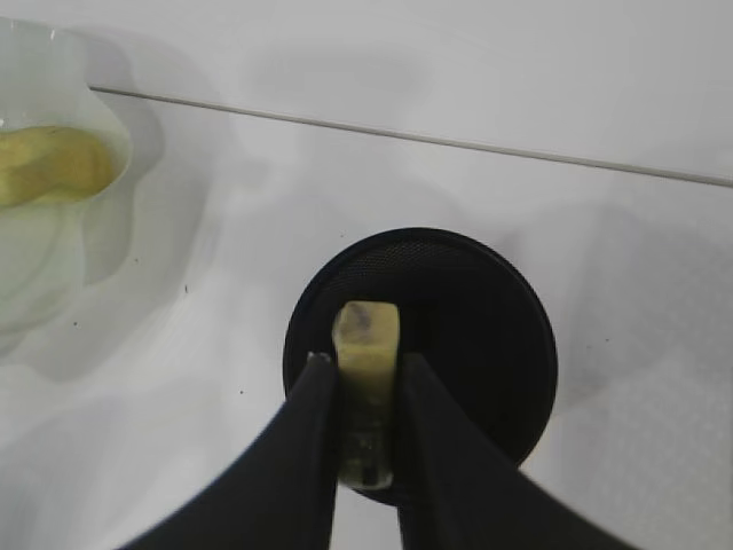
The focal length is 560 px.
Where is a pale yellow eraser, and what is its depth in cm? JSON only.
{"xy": [368, 343], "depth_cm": 10.7}
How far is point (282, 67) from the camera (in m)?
0.337
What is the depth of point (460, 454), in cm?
7.9
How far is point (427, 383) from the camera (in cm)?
10.1
